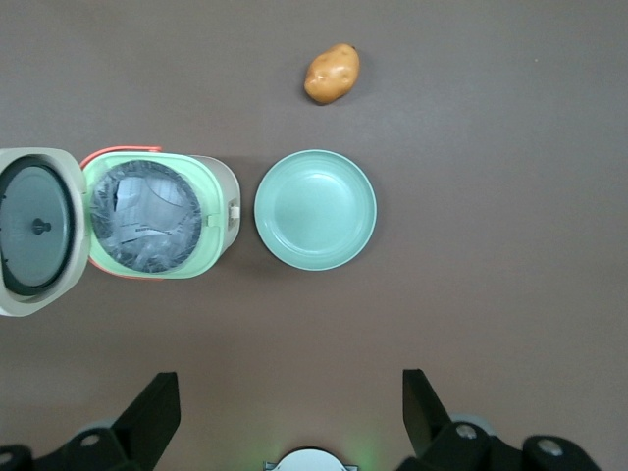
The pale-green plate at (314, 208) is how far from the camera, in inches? 25
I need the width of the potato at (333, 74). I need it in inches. 4
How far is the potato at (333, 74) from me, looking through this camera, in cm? 54
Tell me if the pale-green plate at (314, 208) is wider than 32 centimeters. no
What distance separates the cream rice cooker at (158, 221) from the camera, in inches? 18
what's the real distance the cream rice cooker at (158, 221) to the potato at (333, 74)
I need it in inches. 12
